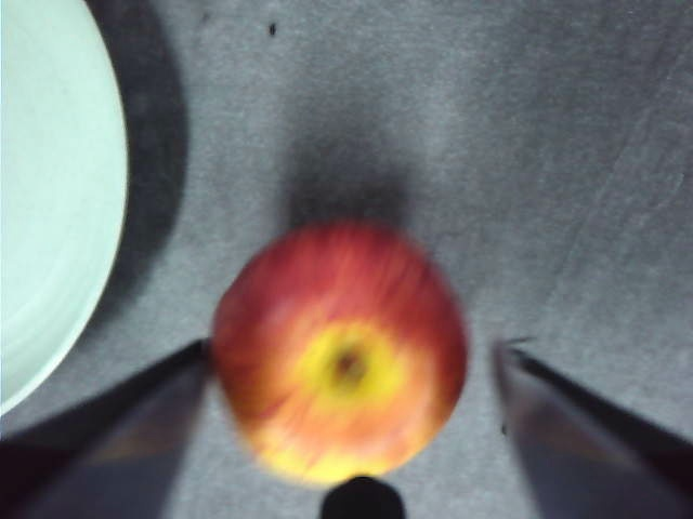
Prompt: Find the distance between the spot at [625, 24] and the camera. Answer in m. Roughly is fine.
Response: That's 0.17 m.

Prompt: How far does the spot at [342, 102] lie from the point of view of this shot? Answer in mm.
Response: It's 175 mm away.

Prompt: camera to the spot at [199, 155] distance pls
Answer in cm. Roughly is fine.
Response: Estimated at 18 cm.

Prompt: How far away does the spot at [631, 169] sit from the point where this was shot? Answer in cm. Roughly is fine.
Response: 17 cm, roughly.

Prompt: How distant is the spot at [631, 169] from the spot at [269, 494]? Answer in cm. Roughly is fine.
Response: About 18 cm apart.

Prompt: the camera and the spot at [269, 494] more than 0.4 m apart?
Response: Nope

